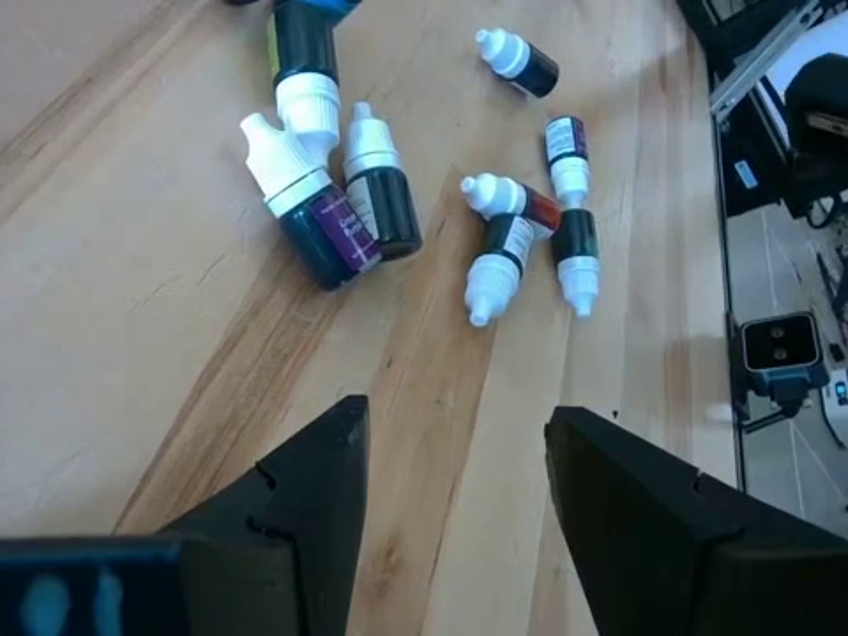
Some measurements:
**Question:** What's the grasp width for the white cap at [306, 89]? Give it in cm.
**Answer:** 1.2 cm

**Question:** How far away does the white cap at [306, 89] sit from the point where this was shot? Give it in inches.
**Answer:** 5.0 in

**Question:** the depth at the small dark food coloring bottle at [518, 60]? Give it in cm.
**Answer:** 19.5 cm

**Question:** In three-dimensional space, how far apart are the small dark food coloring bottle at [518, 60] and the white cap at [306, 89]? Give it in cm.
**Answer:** 9.9 cm

